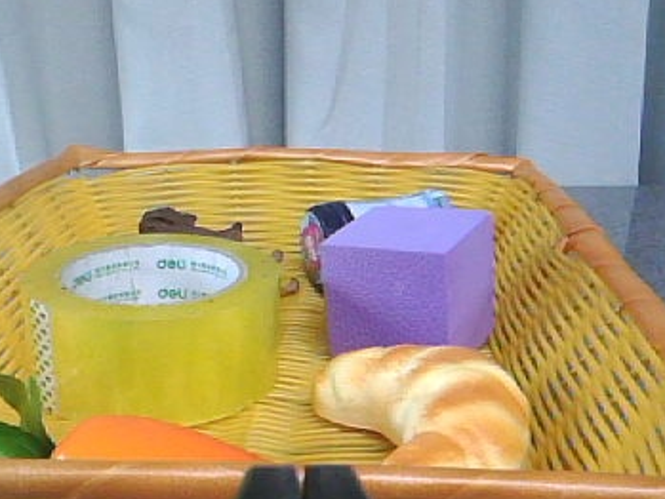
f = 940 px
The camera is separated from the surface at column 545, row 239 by 44.2 centimeters.
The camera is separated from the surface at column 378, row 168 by 55.5 centimeters.
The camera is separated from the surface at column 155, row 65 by 69.7 centimeters.
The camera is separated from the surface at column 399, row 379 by 34.0 centimeters.
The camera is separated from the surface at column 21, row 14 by 71.2 centimeters.
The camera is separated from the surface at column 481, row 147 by 74.0 centimeters.
